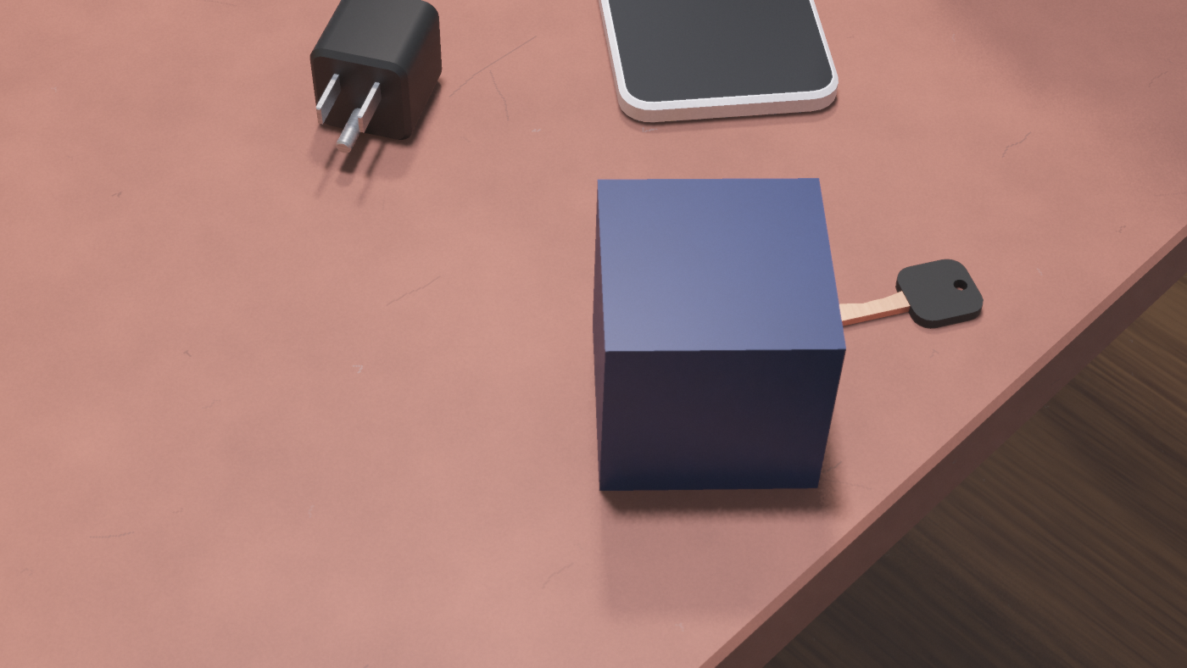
Looking through the camera, the plug located at x=376, y=68 is about fifty-two centimetres away.
From the camera's viewpoint, the closer of the key located at x=924, y=297 and the cube located at x=714, y=334 is the cube.
In camera coordinates, the surface at x=675, y=69 has a depth of fifty-five centimetres.
Measured from the camera, the surface at x=818, y=103 is fifty-five centimetres away.
The surface at x=549, y=275 sits fifty centimetres from the camera.
Relative to the camera, the surface at x=729, y=381 sits at a depth of forty-two centimetres.
The straight-line distance between the cube located at x=714, y=334 and the key located at x=924, y=297 is ten centimetres.
The surface at x=816, y=425 lies at roughly forty-four centimetres from the camera.
